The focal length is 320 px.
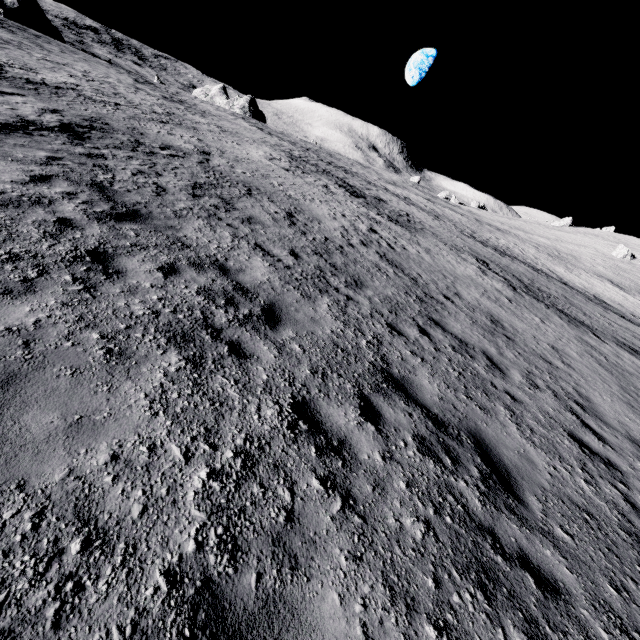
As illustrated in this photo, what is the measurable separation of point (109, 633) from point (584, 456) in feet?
23.7

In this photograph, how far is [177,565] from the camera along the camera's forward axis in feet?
6.89

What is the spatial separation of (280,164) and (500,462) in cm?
2632

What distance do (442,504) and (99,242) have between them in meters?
6.38

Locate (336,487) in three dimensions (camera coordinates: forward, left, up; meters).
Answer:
(3.11, -0.16, -1.63)

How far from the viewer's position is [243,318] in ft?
17.0

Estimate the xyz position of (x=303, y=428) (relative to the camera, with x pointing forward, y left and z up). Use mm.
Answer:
(3609, 186, -1224)

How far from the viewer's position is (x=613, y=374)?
1120 cm

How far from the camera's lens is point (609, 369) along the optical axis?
455 inches

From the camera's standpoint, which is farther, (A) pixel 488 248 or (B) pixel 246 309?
(A) pixel 488 248

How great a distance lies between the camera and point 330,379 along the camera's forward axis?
15.4 feet

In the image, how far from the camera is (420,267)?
13844 mm

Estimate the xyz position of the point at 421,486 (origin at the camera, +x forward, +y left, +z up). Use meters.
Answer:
(3.58, -1.14, -1.86)

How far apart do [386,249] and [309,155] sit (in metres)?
41.1

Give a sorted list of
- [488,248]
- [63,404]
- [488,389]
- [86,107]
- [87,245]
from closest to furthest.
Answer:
[63,404] → [87,245] → [488,389] → [86,107] → [488,248]

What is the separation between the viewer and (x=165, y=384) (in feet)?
11.1

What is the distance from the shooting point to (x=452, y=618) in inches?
98.4

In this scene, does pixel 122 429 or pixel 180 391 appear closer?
pixel 122 429

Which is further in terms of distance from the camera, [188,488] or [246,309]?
[246,309]

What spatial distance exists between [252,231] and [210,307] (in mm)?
4992

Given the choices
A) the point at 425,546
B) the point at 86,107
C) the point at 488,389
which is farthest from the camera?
the point at 86,107

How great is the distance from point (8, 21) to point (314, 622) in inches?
2641

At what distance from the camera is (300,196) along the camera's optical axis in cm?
1725
